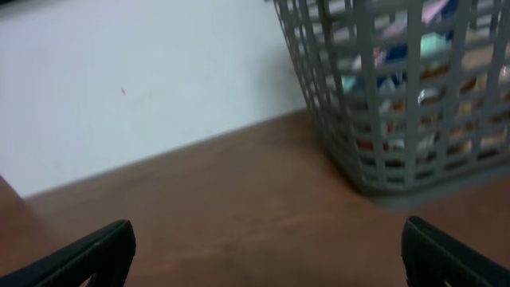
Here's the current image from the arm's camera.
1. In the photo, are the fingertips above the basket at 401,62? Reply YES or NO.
NO.
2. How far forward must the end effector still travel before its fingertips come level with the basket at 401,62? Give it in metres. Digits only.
0.136
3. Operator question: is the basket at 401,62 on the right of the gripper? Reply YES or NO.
YES.
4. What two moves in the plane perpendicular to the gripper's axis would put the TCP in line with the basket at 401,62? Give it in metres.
0.112 to the right; 0.041 up
